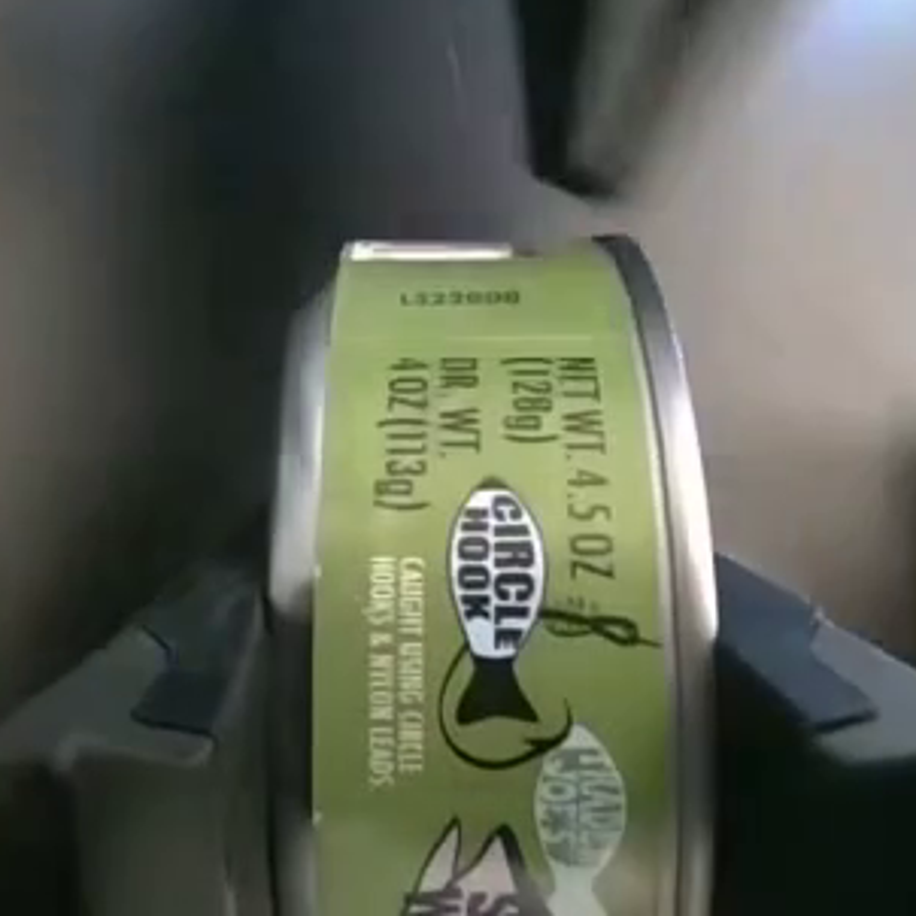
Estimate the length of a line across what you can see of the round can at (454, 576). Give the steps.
Physical size ≈ 3.4 cm
Edges: (271, 576), (711, 576)
Size in pixels = 711 - 271 = 440 px
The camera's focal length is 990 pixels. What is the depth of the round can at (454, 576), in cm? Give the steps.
Depth = focal length × physical size / size in pixels = 990 × 3.4 / 440 = 7.7 cm
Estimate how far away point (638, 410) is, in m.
0.08
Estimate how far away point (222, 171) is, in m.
0.18
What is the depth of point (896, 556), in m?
0.24
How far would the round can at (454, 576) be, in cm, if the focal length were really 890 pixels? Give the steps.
Depth = focal length × physical size / size in pixels = 890 × 3.4 / 440 = 6.9 cm
